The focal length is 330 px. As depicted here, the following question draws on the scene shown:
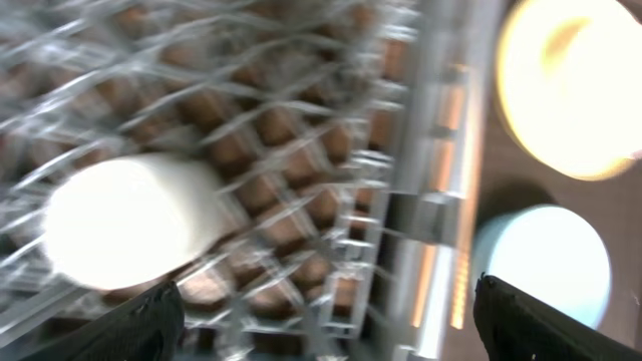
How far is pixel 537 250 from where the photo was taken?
10.87 inches

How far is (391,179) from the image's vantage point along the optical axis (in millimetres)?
263

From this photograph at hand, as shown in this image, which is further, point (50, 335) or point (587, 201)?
point (587, 201)

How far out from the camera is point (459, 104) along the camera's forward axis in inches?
7.76

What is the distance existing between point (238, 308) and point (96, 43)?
0.705 feet

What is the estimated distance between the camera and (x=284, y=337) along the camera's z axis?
0.262 meters

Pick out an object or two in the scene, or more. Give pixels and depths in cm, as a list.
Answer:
- small white cup [130, 221]: 14.6 cm

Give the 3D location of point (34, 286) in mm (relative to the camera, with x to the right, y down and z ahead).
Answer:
(-194, 71, 217)

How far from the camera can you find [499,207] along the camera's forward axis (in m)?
0.311

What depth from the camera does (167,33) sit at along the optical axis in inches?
9.17

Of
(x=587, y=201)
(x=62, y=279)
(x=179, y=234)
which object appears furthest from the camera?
(x=587, y=201)

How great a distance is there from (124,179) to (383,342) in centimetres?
19.8

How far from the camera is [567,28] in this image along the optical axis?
11.91 inches

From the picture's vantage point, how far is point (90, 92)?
0.226 metres

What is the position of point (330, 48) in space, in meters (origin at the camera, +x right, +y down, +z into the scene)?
(0.005, -0.106, 0.261)

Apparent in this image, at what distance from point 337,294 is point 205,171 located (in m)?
0.146

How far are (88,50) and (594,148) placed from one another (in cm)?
46.2

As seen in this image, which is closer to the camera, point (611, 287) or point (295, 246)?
point (295, 246)
